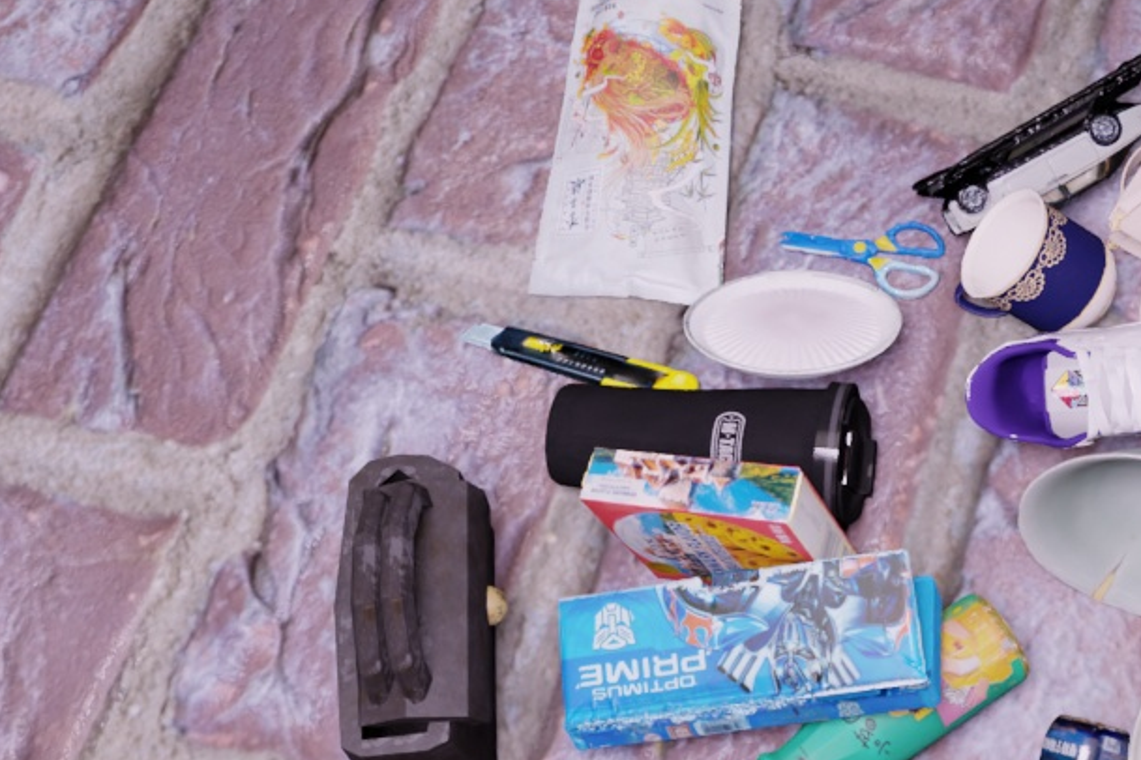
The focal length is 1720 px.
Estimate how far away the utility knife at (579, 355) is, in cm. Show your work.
Opposite edges: (464, 332), (692, 390)
Actual span parallel to the image plane ≈ 17.3 cm
Apparent span = sqrt((692 - 464)^2 + (390 - 332)^2) = 235 px
Depth = focal length * actual span / apparent span = 1720 * 17.3 / 235 = 126.6 cm
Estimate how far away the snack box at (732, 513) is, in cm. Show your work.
Opposite edges: (587, 506), (843, 531)
Actual span parallel to the image plane ≈ 16.8 cm
Apparent span = sqrt((843 - 587)^2 + (531 - 506)^2) = 257 px
Depth = focal length * actual span / apparent span = 1720 * 16.8 / 257 = 112.4 cm
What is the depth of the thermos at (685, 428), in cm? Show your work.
Opposite edges: (551, 407), (878, 459)
Actual span parallel to the image plane ≈ 23.0 cm
Apparent span = sqrt((878 - 551)^2 + (459 - 407)^2) = 331 px
Depth = focal length * actual span / apparent span = 1720 * 23.0 / 331 = 119.5 cm
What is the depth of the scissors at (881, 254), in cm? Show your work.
Opposite edges: (783, 249), (942, 235)
Actual span parallel to the image plane ≈ 12.1 cm
Apparent span = sqrt((942 - 783)^2 + (249 - 235)^2) = 160 px
Depth = focal length * actual span / apparent span = 1720 * 12.1 / 160 = 130.1 cm
